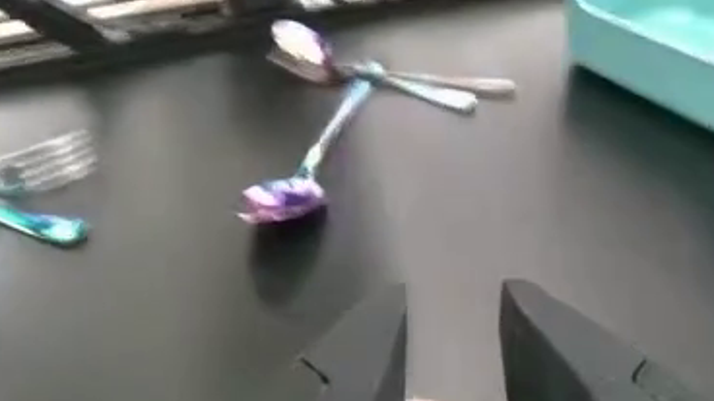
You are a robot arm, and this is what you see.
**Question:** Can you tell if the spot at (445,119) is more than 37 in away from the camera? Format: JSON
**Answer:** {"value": false}

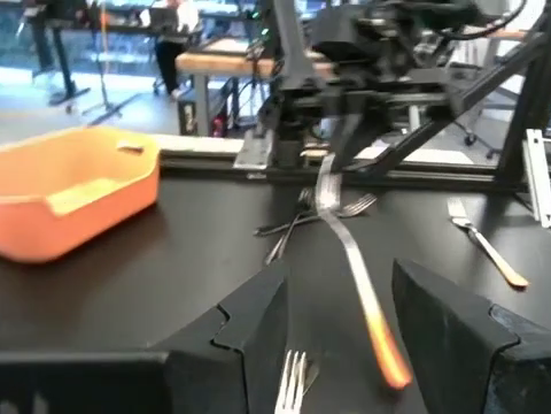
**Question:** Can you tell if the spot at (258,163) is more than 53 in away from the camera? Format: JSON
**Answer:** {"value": false}

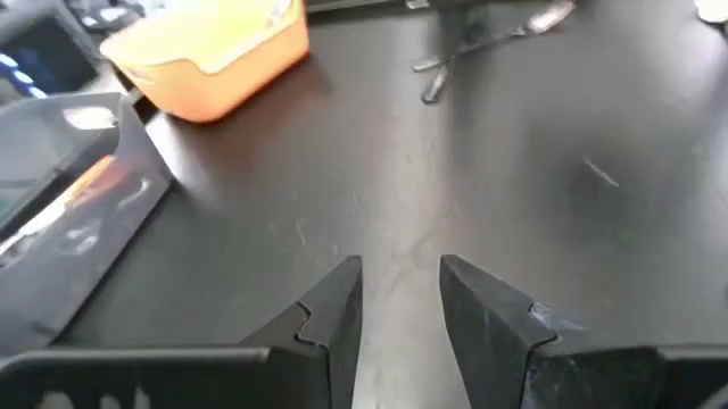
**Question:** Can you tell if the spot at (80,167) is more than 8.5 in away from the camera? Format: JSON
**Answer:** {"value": true}

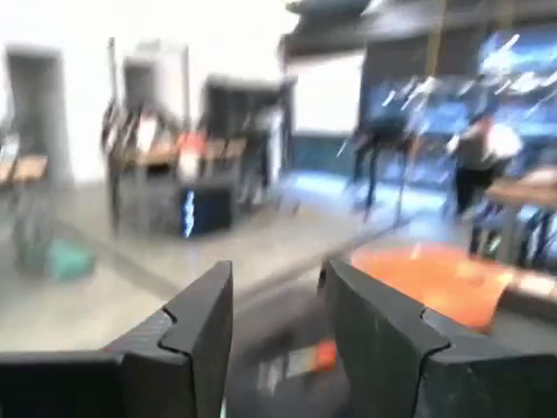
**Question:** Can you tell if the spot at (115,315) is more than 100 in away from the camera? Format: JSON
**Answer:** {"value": false}

